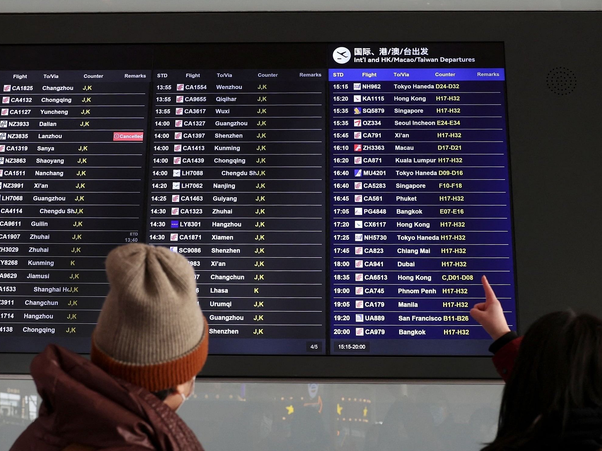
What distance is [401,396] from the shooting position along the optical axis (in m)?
2.36

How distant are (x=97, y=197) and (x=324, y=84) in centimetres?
87

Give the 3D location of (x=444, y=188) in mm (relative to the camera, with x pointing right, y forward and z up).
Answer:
(475, 2461, 124)

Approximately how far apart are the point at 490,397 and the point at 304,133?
1.06 meters

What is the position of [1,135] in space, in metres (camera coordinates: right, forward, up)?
(-1.04, 2.53, 0.31)

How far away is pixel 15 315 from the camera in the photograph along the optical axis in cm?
238

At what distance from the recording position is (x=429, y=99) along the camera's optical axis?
100 inches

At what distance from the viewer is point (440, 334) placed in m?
2.36

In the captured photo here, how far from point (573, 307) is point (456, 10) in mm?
1100

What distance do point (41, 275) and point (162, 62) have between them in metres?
0.85

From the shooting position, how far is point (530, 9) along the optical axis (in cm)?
267

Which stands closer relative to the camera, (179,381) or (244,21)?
(179,381)

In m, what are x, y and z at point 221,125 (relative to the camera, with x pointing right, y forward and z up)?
(-0.27, 2.52, 0.34)

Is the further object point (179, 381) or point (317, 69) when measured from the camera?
point (317, 69)

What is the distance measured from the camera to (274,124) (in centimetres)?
252

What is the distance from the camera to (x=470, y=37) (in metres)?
2.60

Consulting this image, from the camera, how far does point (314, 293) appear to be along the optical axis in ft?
7.84

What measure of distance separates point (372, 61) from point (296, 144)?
0.40 m

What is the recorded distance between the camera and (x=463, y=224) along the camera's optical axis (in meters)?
2.44

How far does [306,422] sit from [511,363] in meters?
0.75

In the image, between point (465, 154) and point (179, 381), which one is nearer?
point (179, 381)
